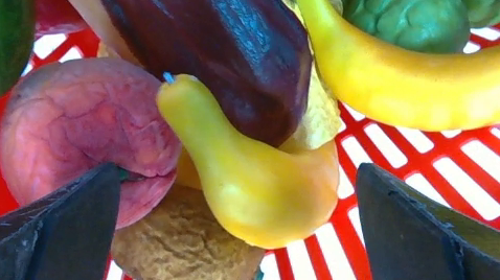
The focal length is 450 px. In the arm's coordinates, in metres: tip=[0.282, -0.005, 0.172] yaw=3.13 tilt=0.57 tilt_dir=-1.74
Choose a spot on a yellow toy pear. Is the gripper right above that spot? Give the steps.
Yellow toy pear: at (271, 192)
Where the gripper would land: (236, 167)
Gap right in the image ~ 0.010 m
Gap up in the image ~ -0.006 m
Image right, in the arm's axes = (cos(yaw), sin(yaw)) = (cos(3.13), sin(3.13)) = (-1.000, 0.012)
Image up, in the arm's axes = (-sin(yaw), cos(yaw)) = (-0.012, -1.000)
Move = gap right * image right + gap up * image up = 0.010 * (-1.000, 0.012) + (-0.006) * (-0.012, -1.000) = (-0.010, 0.006) m
New position = tip + move = (0.282, -0.005) + (-0.010, 0.006) = (0.272, 0.001) m
Distance to move = sqrt((-0.010)**2 + 0.006**2) = 0.012 m
Lined up (within 0.02 m)? 0.012 < 0.02, so yes
